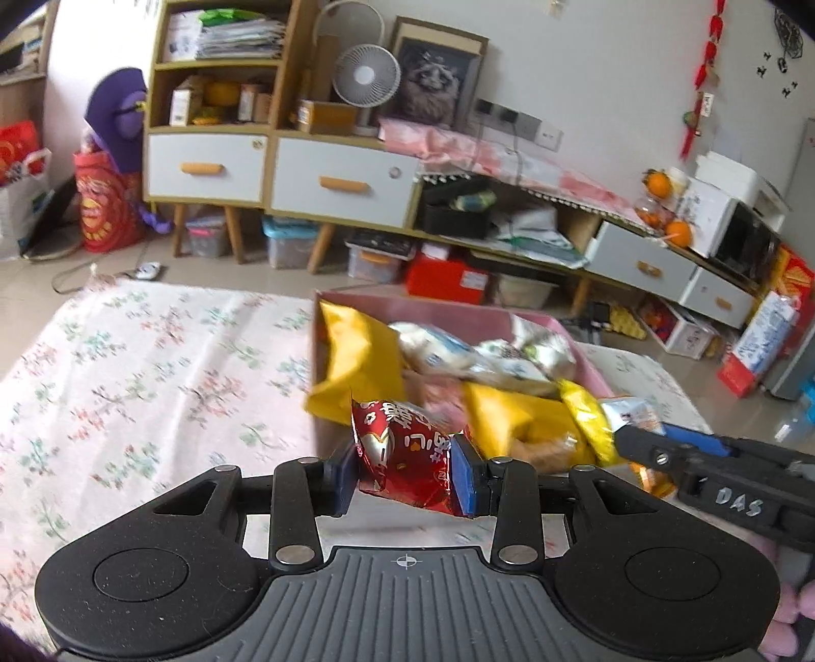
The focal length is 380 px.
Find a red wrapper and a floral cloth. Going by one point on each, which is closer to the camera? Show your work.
Red wrapper: at (403, 453), depth ≈ 13.2 cm
Floral cloth: at (142, 387), depth ≈ 25.0 cm
Compare the depths: 13.2 < 25.0
Closer: red wrapper
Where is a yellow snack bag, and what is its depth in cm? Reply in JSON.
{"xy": [587, 412], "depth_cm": 27.3}
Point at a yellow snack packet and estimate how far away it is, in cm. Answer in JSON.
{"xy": [505, 419], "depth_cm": 25.1}
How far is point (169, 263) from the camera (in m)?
0.969
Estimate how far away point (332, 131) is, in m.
0.834
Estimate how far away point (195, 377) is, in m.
0.274
